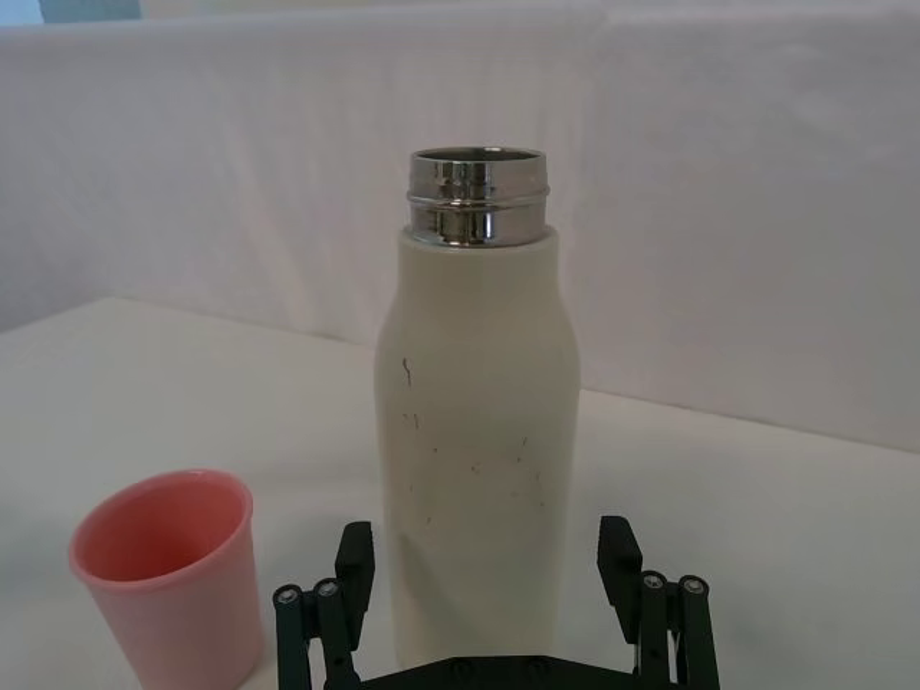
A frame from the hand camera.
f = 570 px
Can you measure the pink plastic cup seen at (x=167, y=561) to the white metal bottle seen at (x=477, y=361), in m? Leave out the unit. 0.202
